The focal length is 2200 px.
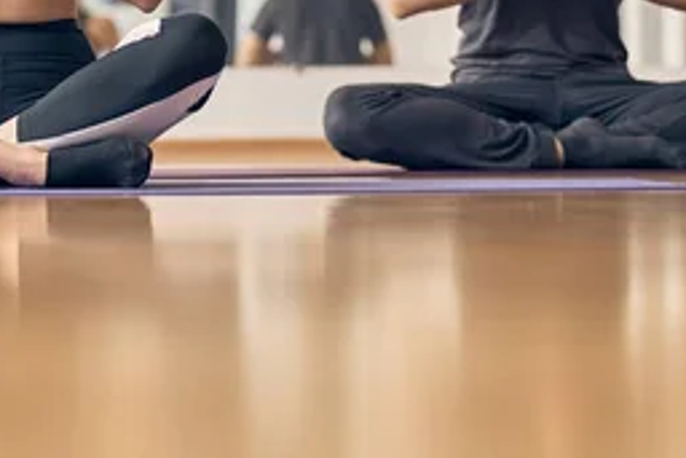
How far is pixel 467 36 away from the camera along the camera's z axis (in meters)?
3.96

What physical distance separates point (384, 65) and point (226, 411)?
18.3ft

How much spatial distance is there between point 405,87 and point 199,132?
271 centimetres

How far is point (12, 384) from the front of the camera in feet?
2.61

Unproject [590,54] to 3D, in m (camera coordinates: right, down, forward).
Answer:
(0.43, -0.30, 3.86)

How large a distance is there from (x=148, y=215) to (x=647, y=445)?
65.4 inches

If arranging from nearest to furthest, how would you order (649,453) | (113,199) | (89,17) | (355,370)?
1. (649,453)
2. (355,370)
3. (113,199)
4. (89,17)

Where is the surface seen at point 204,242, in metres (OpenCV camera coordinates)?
(-0.11, 0.01, 1.78)

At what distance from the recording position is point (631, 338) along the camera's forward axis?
0.96 metres

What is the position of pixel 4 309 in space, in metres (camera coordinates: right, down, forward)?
(-0.18, 0.04, 1.14)

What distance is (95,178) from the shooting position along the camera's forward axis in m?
2.90

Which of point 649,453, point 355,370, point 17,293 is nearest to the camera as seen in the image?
point 649,453

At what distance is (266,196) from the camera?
9.46 ft

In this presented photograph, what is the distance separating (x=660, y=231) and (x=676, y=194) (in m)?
0.88

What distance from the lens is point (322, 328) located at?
40.2 inches

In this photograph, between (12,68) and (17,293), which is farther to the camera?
(12,68)

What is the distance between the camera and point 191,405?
73cm

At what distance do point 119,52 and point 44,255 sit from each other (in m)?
1.39

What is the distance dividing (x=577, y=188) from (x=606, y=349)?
195 centimetres

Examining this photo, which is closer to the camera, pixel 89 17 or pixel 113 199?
pixel 113 199

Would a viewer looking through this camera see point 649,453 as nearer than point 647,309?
Yes

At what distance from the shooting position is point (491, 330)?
3.28ft

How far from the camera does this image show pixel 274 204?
260 cm
